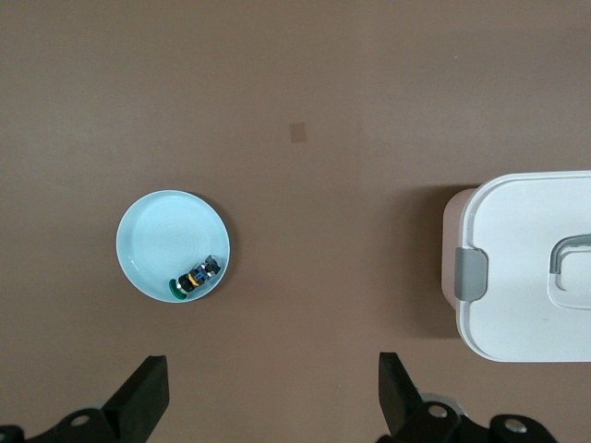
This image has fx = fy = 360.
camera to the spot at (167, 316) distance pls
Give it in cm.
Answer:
60.8 cm
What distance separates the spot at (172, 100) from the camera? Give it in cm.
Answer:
55.9 cm
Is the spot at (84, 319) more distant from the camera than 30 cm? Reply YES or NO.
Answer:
YES
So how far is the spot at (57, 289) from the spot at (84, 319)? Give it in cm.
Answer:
6.9 cm
